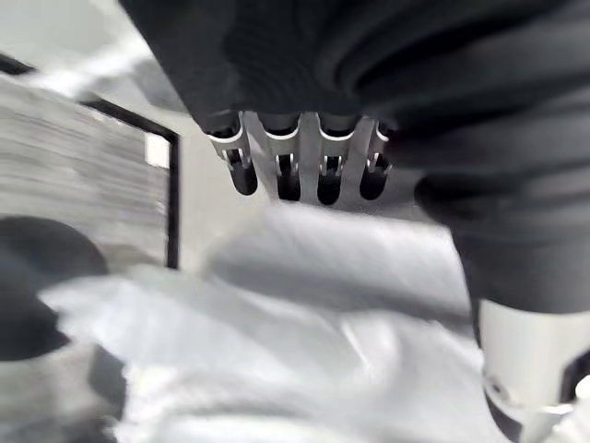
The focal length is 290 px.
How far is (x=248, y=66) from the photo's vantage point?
6.9 centimetres

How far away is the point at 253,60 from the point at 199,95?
0.024 meters

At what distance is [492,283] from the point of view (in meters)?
0.087

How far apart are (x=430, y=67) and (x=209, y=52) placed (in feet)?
0.157

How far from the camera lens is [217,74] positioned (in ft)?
0.240

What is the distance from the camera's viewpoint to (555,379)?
10.7 cm

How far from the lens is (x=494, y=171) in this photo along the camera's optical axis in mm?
61

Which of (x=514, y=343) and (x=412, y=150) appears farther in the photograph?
(x=514, y=343)

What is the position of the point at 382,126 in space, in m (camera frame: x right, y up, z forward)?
(0.036, 0.049, 0.128)

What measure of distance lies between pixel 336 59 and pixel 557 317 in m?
0.092

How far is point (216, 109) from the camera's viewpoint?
0.088 m

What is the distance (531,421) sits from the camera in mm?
124

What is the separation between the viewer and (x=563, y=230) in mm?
65

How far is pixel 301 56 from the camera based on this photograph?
64 millimetres

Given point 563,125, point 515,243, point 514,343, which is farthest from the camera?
point 514,343

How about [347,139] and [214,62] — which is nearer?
[214,62]

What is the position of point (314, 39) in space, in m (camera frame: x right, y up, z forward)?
(0.003, 0.040, 0.059)

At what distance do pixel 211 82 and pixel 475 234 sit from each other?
3.19 inches

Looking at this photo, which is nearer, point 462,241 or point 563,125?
point 563,125

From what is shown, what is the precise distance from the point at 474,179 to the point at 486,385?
111mm

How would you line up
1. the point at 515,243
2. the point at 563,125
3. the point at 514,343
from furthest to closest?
the point at 514,343 > the point at 515,243 > the point at 563,125

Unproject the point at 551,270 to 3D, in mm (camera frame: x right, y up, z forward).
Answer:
(64, -8, 73)

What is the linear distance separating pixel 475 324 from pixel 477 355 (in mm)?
153
